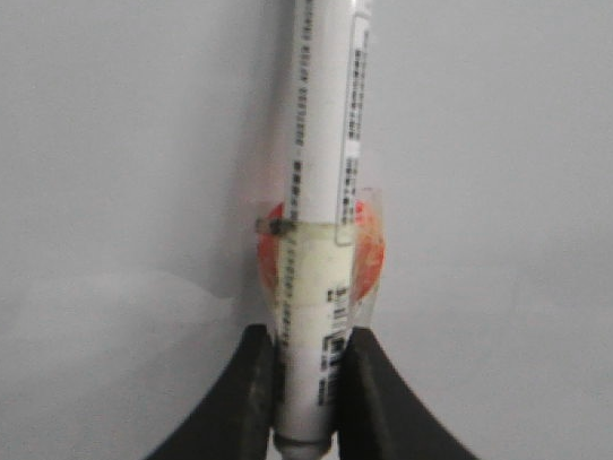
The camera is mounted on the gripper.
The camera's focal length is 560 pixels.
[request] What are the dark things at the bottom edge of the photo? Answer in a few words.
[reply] The gripper's fingers
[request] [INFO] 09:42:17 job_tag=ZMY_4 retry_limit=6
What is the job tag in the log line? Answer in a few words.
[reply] ZMY_4
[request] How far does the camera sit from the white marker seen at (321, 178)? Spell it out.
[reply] One hundred one millimetres
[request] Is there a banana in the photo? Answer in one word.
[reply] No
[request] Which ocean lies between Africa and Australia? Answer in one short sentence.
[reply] The Indian Ocean lies between Africa and Australia.
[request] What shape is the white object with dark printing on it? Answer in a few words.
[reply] A long cylinder
